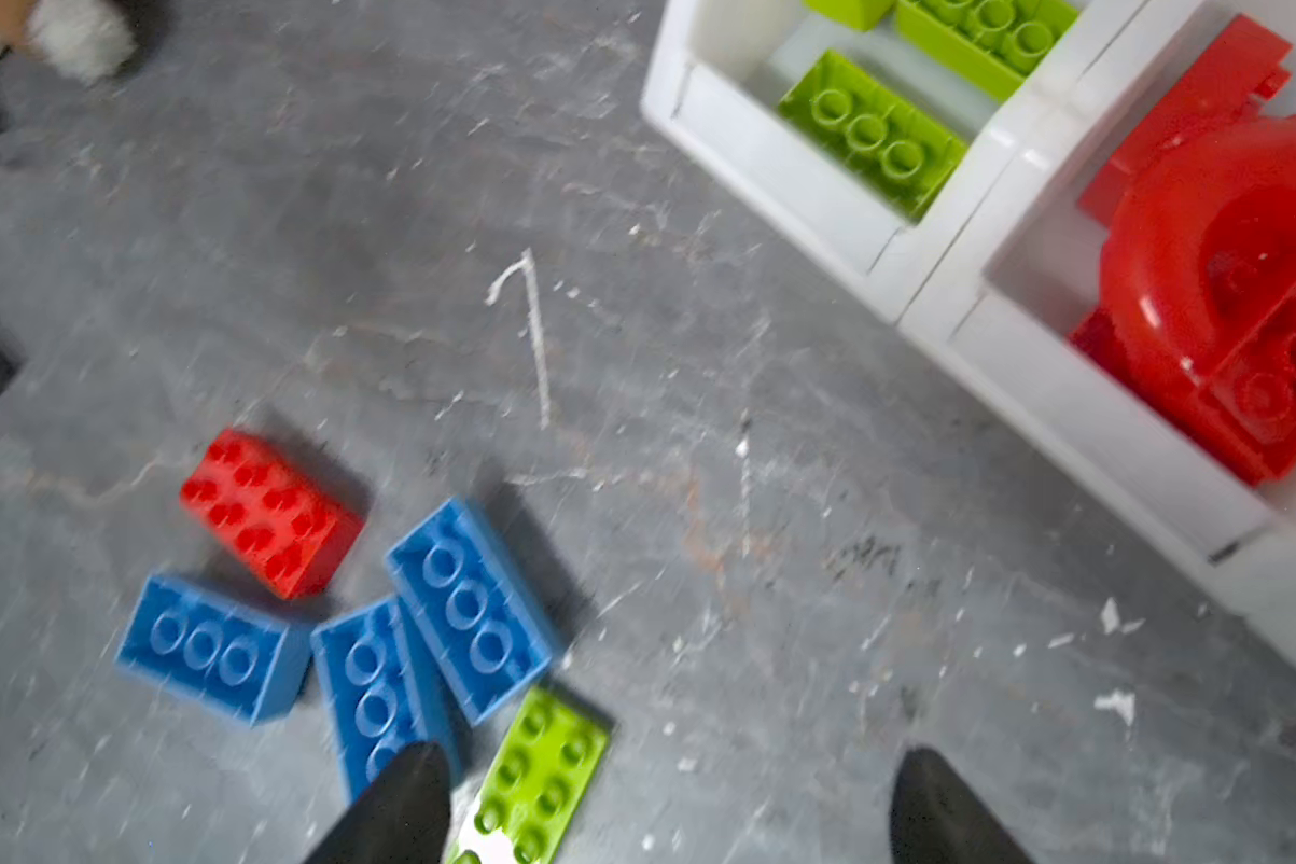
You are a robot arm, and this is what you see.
Prompt: In a mirrored copy of this image, which would be further right, the pale blue lego at (x=482, y=622) or the red studded plastic brick at (x=259, y=505)?
Response: the red studded plastic brick

Prompt: Which direction, left or right, would you tug the red studded plastic brick at (x=259, y=505) to get it nearer the middle of the image?
Response: right

Prompt: To drag the lime green brick at (x=977, y=16) toward the middle of the image, which side of it do you hold, left or right?
Response: left

Prompt: Would a left-to-right scan of this photo reach the pale blue lego at (x=482, y=622) before the lime green brick at (x=977, y=16)?
Response: yes

